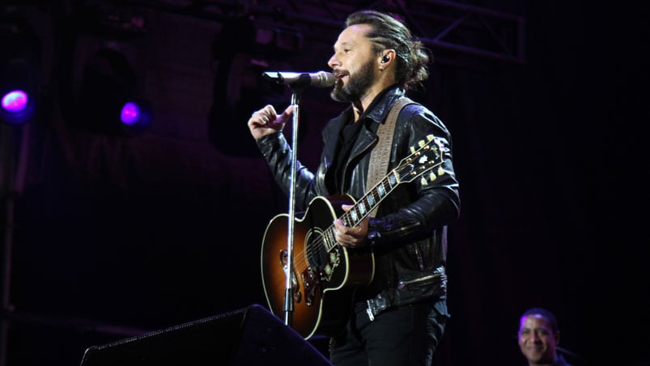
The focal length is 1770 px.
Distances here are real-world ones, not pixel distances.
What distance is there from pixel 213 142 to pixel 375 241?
28.7 feet

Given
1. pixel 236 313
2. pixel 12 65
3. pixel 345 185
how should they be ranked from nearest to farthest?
pixel 236 313
pixel 345 185
pixel 12 65

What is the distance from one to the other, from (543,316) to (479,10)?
3.34m

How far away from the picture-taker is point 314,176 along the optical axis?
26.0 ft

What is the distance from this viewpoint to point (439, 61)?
15.9 m

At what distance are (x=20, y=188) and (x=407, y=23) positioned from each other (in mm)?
3748

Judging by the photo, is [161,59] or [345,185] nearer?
[345,185]

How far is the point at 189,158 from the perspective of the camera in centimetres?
1487

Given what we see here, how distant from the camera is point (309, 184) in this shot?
7.83m

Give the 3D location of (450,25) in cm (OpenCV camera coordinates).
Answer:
(111, -139, 1562)

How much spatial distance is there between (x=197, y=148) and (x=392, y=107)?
801 centimetres

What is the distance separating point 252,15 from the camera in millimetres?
14203

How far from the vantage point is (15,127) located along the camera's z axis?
535 inches

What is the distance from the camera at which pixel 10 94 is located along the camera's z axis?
41.4 feet

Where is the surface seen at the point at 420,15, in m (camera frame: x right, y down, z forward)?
(0.84, -1.47, 15.56)

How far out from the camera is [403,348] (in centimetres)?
621

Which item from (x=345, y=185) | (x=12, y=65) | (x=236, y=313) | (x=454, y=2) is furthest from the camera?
(x=454, y=2)

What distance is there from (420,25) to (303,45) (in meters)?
1.13

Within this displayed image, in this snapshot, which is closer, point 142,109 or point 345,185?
point 345,185

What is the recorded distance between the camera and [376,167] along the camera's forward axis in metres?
6.77

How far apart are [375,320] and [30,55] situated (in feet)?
23.3

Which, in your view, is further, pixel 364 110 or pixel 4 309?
pixel 4 309

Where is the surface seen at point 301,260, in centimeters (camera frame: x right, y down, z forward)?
(-9, 31, 710)
